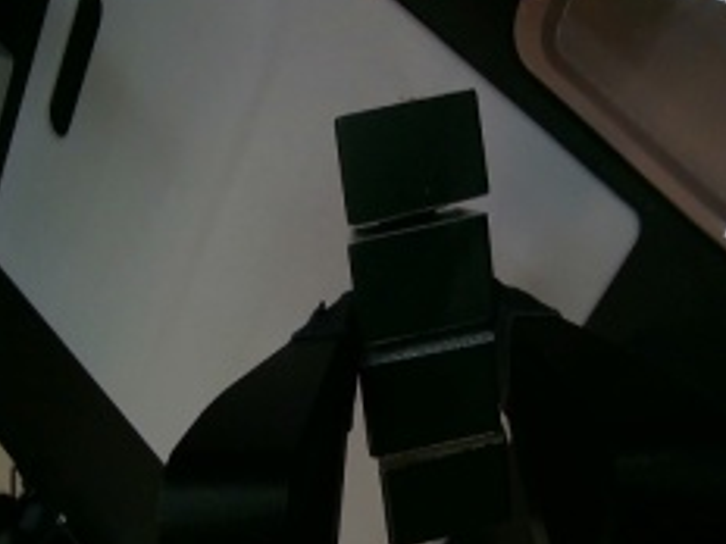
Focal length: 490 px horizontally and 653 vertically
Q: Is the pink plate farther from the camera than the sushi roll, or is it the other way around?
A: pink plate
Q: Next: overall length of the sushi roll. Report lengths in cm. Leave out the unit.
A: 3.4
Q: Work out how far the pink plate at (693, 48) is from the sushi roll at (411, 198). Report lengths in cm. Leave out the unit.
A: 17.7
